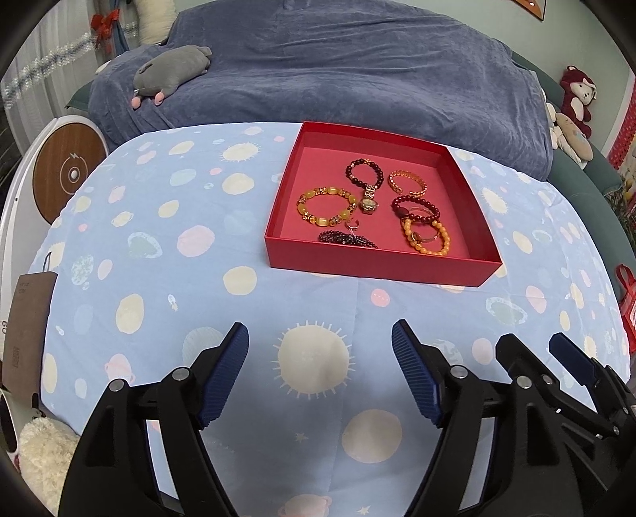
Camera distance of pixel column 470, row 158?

16.5 inches

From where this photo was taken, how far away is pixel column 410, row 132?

30.5 inches

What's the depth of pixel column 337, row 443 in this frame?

6.1 inches

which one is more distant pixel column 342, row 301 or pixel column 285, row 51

pixel column 285, row 51

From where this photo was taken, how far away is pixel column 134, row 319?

7.7 inches

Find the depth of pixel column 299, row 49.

33.5 inches

